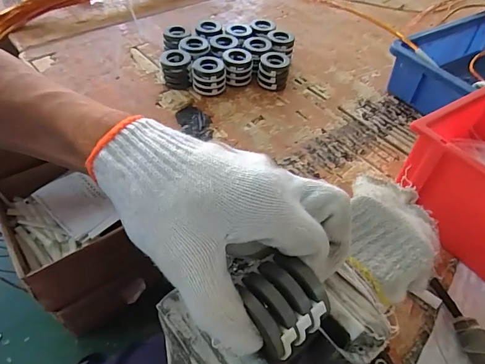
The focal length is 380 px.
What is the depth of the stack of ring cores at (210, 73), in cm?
57.2
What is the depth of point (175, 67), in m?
0.55
